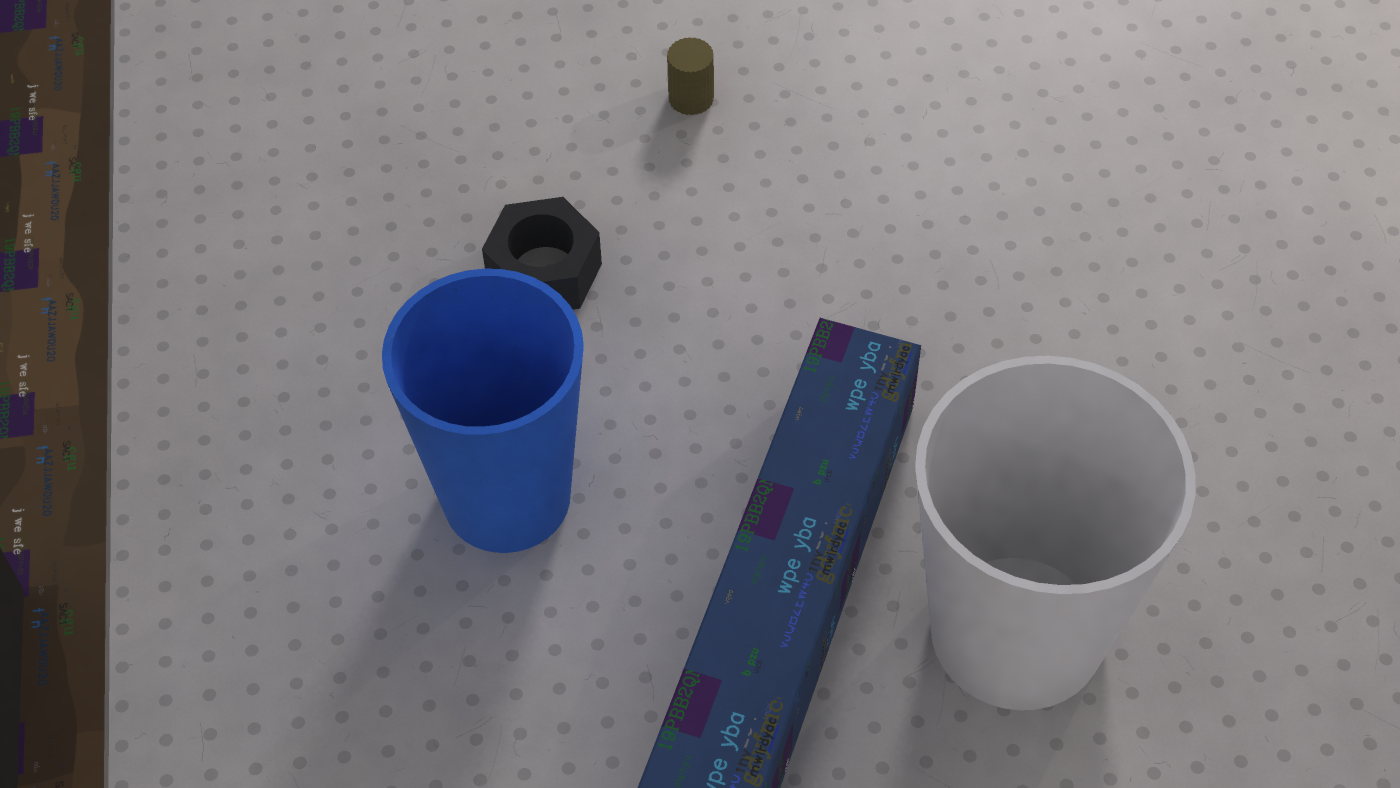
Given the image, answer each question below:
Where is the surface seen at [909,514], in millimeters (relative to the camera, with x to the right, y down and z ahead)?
(74, 43, 789)

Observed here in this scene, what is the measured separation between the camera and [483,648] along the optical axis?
0.761 metres

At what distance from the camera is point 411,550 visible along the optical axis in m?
0.783

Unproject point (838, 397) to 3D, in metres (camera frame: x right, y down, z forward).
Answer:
(0.048, 0.001, 0.767)

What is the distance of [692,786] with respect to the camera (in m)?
0.688

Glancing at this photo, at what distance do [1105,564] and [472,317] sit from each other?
22.8 centimetres

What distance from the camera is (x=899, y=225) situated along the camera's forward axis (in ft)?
2.821

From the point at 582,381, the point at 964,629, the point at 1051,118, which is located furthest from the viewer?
the point at 1051,118

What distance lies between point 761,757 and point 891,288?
221 mm

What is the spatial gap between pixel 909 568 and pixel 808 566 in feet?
0.197

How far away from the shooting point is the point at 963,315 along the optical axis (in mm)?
836

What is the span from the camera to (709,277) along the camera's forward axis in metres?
0.847

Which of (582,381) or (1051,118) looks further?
(1051,118)

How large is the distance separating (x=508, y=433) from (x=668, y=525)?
0.105 m

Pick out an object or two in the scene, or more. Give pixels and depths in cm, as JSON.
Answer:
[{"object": "cap", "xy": [690, 76], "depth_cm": 87.2}]

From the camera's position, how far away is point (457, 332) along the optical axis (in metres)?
0.750

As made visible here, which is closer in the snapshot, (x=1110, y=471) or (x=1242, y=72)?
(x=1110, y=471)

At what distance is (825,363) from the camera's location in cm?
77.4
